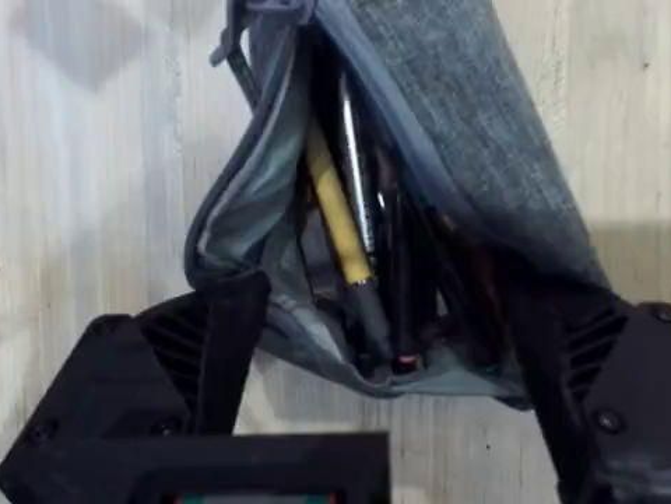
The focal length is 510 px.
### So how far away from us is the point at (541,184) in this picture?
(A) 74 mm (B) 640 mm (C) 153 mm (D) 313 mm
C

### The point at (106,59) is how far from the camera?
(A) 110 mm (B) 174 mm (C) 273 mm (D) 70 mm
C

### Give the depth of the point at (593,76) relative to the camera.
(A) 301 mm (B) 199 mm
B

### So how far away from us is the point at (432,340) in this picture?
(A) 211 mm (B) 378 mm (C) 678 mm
A

